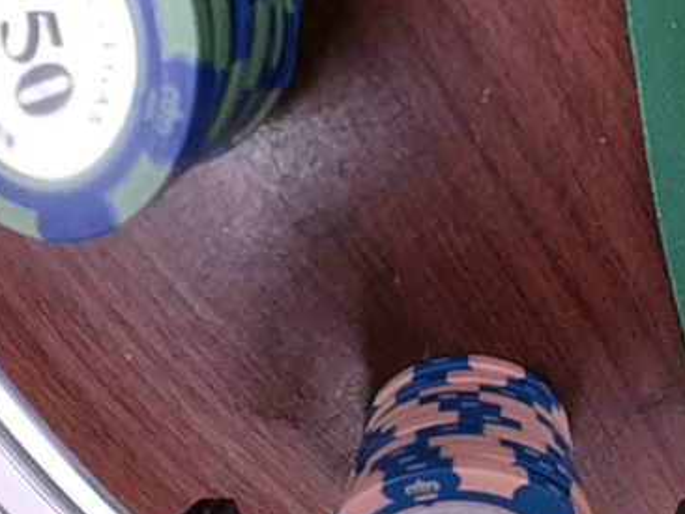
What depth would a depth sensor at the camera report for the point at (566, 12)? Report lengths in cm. ~8.7cm.
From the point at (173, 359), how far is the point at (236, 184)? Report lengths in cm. ~4.0cm.
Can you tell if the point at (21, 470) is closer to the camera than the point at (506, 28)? No.
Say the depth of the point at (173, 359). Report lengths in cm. ~12.4cm.
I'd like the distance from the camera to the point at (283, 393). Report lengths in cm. ~12.2cm.
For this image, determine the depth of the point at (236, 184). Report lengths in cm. ~10.8cm.
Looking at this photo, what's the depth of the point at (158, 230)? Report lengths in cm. ~11.4cm.
